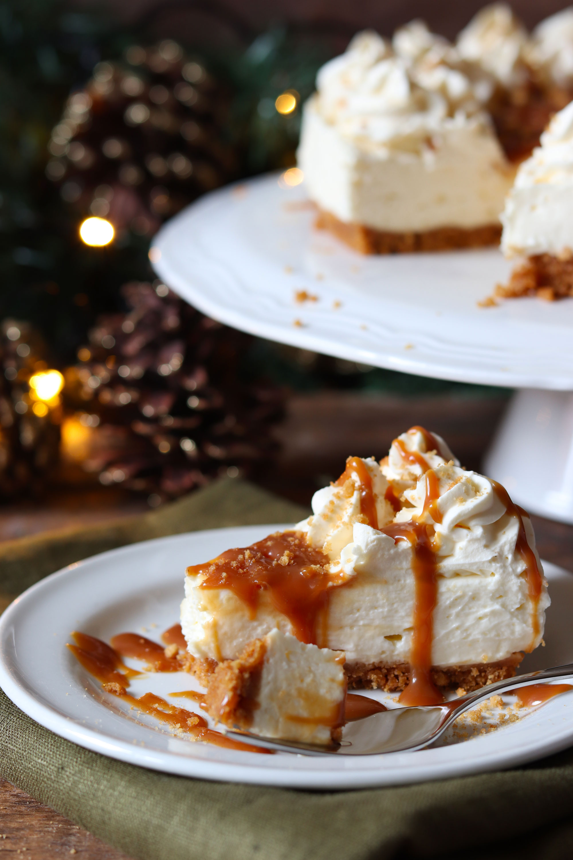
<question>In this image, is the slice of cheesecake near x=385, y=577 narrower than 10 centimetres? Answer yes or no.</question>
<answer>yes</answer>
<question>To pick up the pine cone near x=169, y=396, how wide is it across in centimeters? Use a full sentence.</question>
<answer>Edge to edge, the pine cone near x=169, y=396 spans 8.1 centimetres.</answer>
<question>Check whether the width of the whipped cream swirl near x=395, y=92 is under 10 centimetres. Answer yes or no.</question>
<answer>yes</answer>
